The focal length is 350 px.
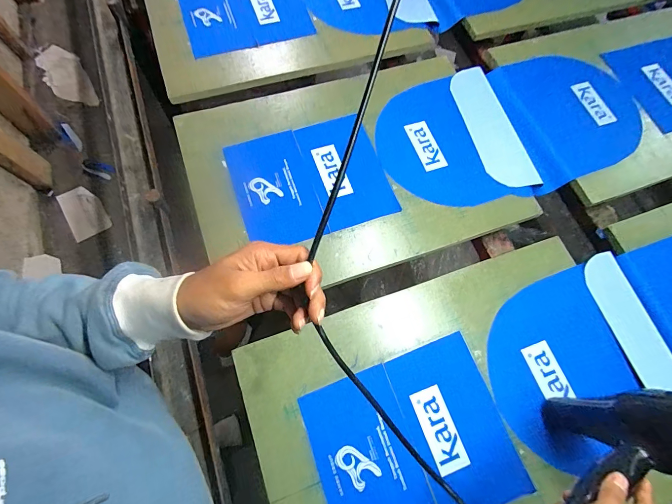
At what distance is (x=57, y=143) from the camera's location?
58.54 inches

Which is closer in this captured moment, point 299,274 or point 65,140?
point 299,274

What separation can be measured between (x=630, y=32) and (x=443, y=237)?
0.83m

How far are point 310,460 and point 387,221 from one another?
1.398 ft

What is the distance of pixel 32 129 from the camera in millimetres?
1425

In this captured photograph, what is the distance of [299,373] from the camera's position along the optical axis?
1.831 ft

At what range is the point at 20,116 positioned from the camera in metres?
1.38

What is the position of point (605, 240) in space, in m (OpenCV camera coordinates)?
(0.532, -0.023, 0.682)

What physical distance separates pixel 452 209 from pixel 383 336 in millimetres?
299

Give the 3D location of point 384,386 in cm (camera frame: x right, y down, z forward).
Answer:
(7.9, 22.0, 56.1)

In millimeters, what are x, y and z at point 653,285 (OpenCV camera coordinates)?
(597, 63, 647)

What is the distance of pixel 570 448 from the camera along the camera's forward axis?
49.9 centimetres

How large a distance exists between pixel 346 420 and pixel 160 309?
1.198ft

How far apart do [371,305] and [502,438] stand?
293mm

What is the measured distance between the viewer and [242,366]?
1.824 ft

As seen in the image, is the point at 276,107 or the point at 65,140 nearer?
the point at 276,107

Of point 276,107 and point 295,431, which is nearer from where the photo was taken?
point 295,431

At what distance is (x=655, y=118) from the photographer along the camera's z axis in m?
0.81

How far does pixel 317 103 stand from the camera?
757 millimetres

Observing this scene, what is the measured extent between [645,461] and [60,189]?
196.5 cm

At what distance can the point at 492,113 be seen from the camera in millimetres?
782

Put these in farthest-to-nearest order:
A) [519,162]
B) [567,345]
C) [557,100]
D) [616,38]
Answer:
1. [616,38]
2. [557,100]
3. [519,162]
4. [567,345]

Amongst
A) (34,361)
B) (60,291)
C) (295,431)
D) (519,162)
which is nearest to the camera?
(34,361)
